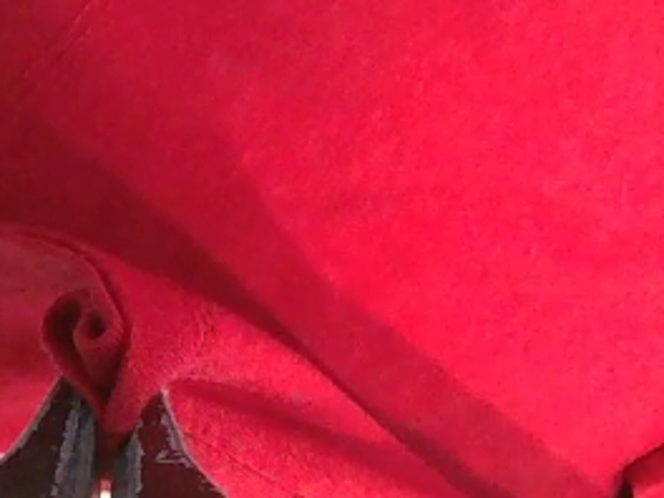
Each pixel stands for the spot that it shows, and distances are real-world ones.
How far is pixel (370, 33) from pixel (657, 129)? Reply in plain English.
Just about 4.2 inches.
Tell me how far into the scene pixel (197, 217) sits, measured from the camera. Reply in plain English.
Depth: 8.0 inches.
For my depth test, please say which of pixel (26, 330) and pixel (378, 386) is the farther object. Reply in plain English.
Pixel (378, 386) sits farther back.
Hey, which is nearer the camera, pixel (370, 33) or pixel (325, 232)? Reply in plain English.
Going with pixel (370, 33).
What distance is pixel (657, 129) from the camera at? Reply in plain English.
I'd say 10.5 inches.
